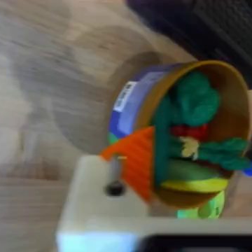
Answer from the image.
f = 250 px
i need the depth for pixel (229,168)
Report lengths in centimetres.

24.1 cm

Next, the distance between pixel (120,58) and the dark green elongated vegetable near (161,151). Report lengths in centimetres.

11.2 cm

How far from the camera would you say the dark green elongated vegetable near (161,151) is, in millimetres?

240 mm

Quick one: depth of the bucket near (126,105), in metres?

0.234 m

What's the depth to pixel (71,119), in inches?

10.5 in

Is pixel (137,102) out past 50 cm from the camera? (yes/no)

no

